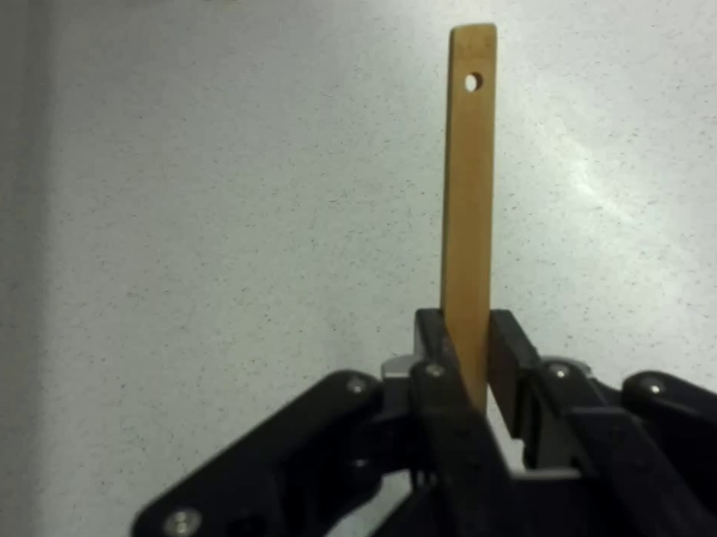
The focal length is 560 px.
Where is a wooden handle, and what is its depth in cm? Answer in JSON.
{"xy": [469, 146], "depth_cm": 15.8}
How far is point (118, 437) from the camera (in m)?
0.348
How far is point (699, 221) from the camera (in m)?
0.309
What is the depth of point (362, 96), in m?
0.423
